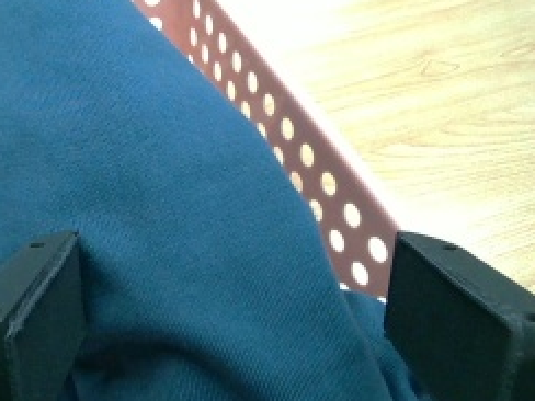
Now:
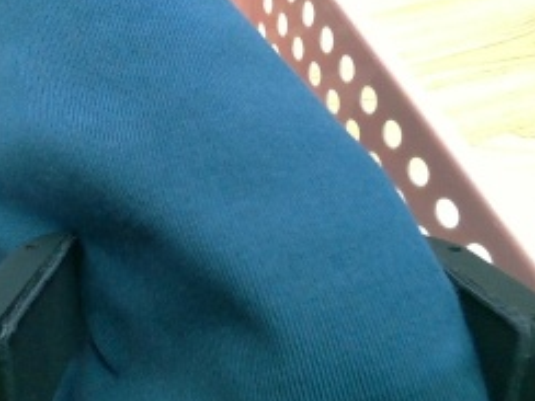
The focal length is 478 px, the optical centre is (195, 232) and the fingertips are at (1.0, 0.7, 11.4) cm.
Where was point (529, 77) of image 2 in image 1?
[416, 100]
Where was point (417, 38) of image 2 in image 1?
[326, 70]
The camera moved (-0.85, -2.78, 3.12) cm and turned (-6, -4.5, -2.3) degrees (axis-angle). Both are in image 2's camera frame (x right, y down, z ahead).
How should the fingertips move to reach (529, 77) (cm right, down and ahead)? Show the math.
Match in image 1: (416, 100)
Lens distortion: small
Without the rotation = (416, 100) rotated by (6, 4.5, 2.3) degrees = (479, 48)
Parallax in x = 479 - 529 = -50 px
Pixels from centre = 479 - 195 = 284 px
Depth = (focal length · move right - pixels from centre · move ahead) / parallax = (478 · (-0.85) - 284 · 3.12) / (-50) = (-406.3 - 886.08) / (-50) = -1292.38 / (-50) = 25.8 cm
Right of the camera ≈ 18.3 cm
Down from the camera ≈ -8.5 cm
From the fingertips = (right, down, depth) - fingertips = (18.3, -8.5, 25.8) - (1.0, 0.7, 11.4) = (17.3, -9.2, 14.4) cm
Between the fingers? no
